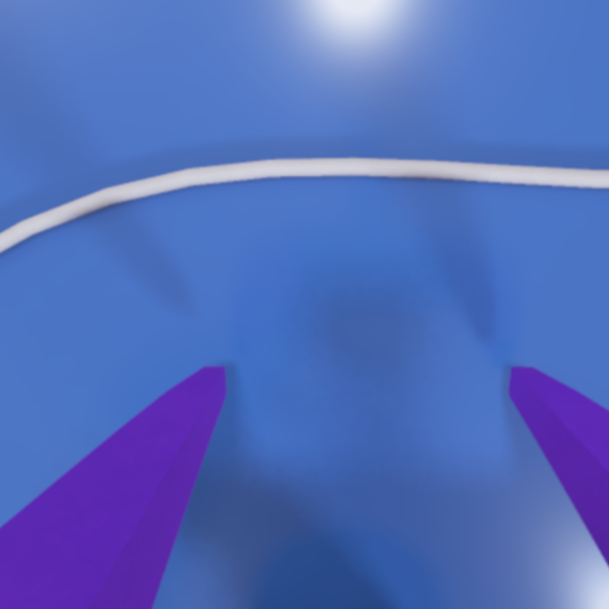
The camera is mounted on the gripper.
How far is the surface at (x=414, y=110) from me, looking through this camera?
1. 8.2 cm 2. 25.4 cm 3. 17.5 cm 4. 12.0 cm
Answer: 4.
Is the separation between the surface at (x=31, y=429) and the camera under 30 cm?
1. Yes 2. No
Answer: 1.
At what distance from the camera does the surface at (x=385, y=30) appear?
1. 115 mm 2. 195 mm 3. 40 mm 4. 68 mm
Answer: 1.
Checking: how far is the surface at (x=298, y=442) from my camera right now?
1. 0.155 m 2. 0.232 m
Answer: 1.
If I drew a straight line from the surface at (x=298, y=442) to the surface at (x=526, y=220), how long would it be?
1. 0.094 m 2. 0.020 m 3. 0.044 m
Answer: 1.
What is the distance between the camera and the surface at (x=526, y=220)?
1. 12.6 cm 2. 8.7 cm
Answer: 1.
